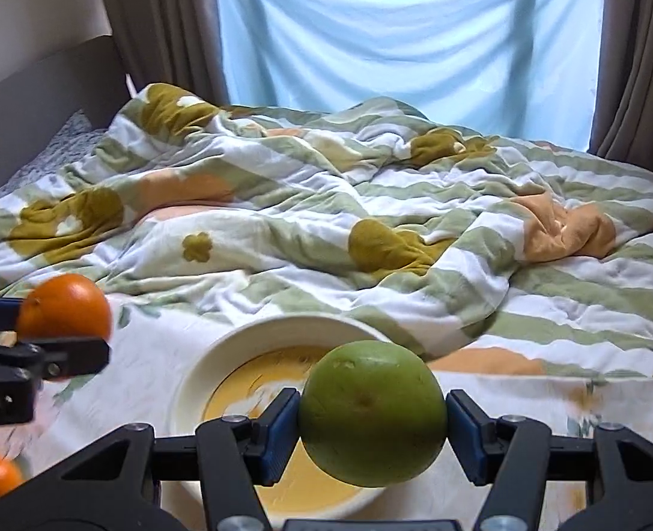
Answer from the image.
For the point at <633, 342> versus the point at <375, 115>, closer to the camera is the point at <633, 342>.
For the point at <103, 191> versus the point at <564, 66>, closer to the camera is the point at <103, 191>.
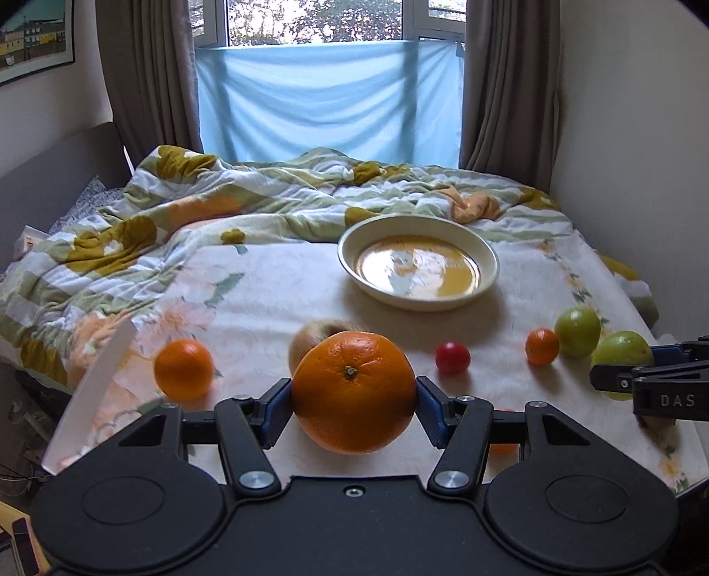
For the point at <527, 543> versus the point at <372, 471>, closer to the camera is the point at <527, 543>.
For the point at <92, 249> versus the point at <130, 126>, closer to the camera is the point at <92, 249>.
